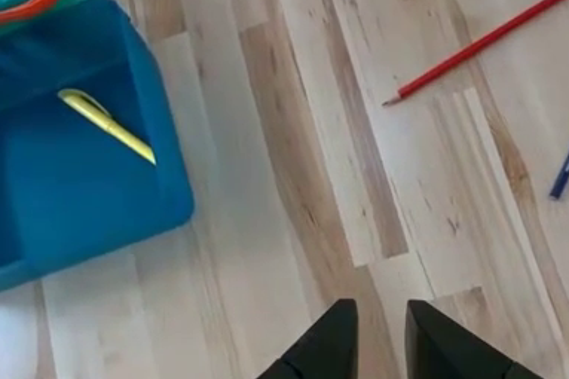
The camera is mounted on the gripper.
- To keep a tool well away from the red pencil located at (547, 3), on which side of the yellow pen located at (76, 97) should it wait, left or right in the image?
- Left.
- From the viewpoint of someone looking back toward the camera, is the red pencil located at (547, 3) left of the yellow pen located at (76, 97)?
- Yes.
